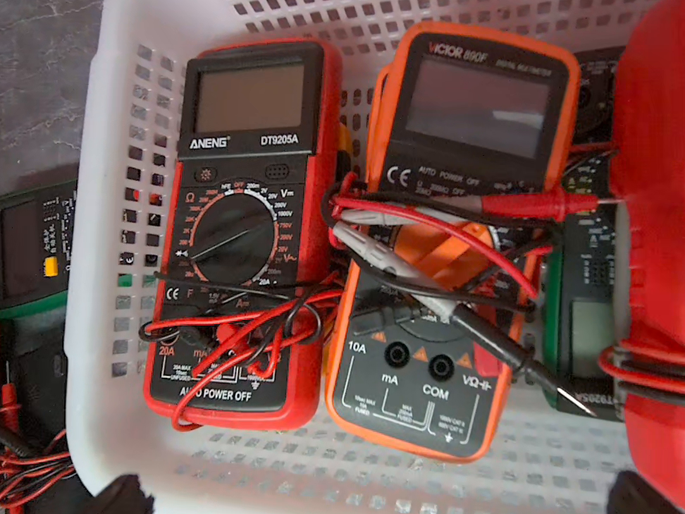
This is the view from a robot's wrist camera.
Question: Suppose the red multimeter at 248,244 gets towed away from the orange multimeter at 478,91. Which side of the red multimeter at 248,244 is at the front, left or right?
Answer: left

Question: Bucketing x into two bins where bin 0 is the right half, which does the orange multimeter at 478,91 fall in, column 0 or column 1?
Answer: column 0

